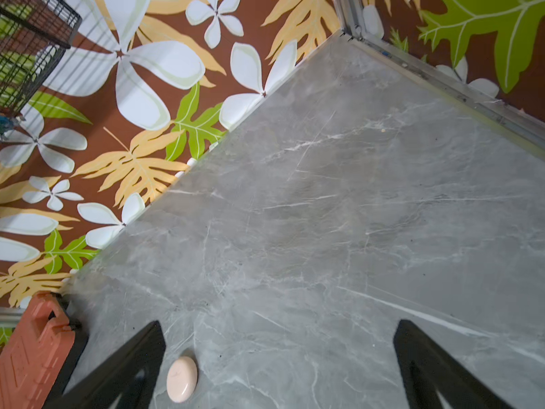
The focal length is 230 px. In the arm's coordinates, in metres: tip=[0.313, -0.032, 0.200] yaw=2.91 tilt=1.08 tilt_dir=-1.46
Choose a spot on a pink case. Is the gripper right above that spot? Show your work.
Pink case: at (182, 379)
Spot straight below the gripper: (374, 341)
Offset right in the picture ≈ -0.258 m
Offset up in the picture ≈ -0.044 m
Picture right, in the arm's axes = (cos(yaw), sin(yaw)) = (cos(2.91), sin(2.91)) = (-0.973, 0.230)
Picture up, in the arm's axes = (-sin(yaw), cos(yaw)) = (-0.230, -0.973)
Move = offset right · picture right + offset up · picture up = -0.258 · (-0.973, 0.230) + (-0.044) · (-0.230, -0.973) = (0.261, -0.017) m
Target = tip + move = (0.313, -0.032) + (0.261, -0.017) = (0.574, -0.049) m
Length of the move = √(0.261² + (-0.017)²) = 0.262 m
Lined up (within 0.02 m)? 0.262 ≥ 0.02, so no
